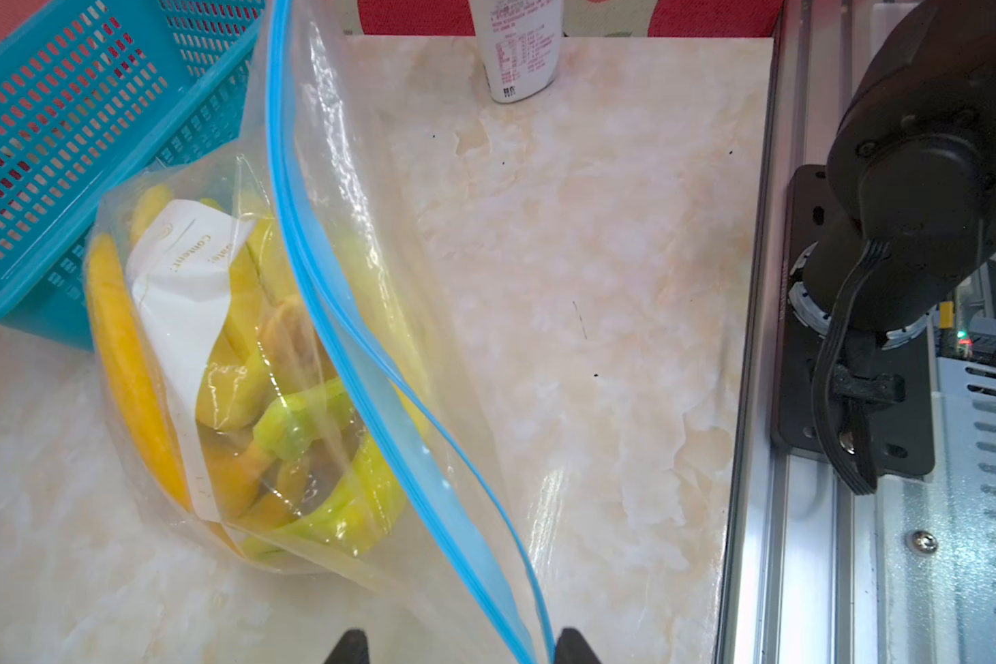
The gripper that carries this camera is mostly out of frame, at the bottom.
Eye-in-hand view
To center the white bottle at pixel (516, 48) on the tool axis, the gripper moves 4.2 cm right and 15.2 cm up.
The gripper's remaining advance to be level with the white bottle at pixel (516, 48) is 38.4 cm.
